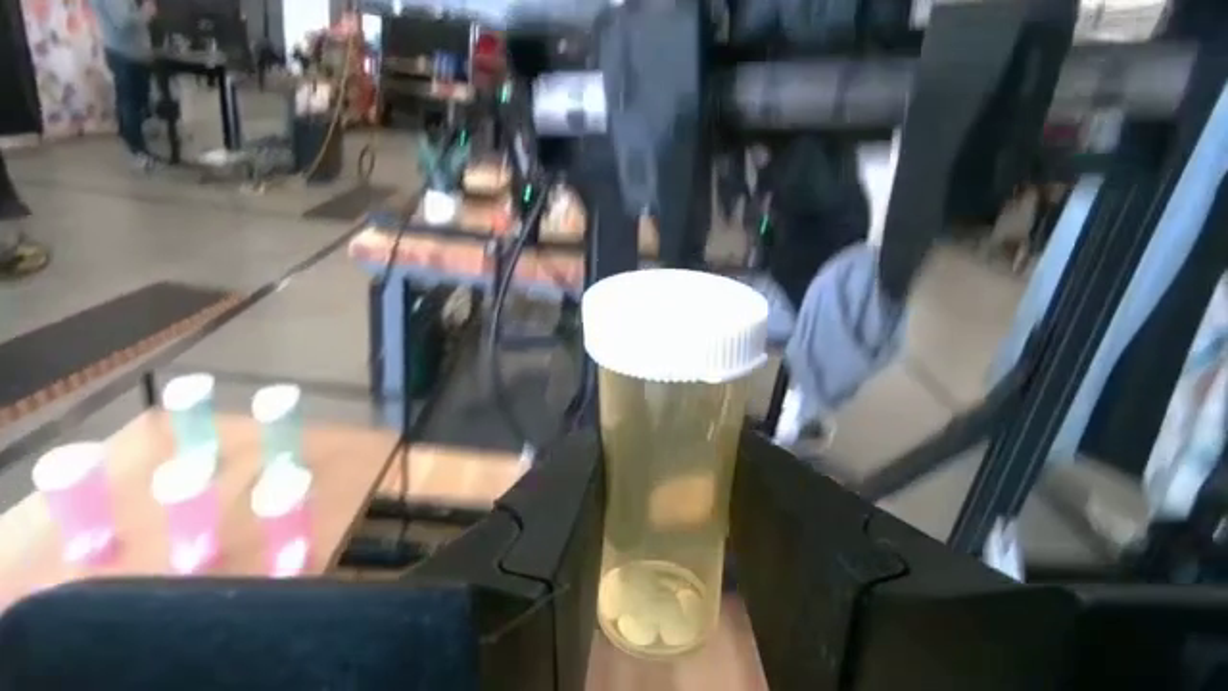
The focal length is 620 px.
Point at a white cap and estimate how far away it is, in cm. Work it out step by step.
Pixel: (676, 323)
Edges: (583, 322), (765, 328)
Apparent size = sqrt((765 - 583)**2 + (328 - 322)**2) = 182 px
Real size ~ 2.7 cm
Depth = focal length * real size / apparent size = 620 * 2.7 / 182 = 9.2 cm
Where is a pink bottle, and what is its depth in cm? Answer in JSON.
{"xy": [70, 469], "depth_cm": 32.5}
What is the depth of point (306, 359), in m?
2.528
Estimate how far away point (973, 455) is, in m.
0.525
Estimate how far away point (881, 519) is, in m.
0.073
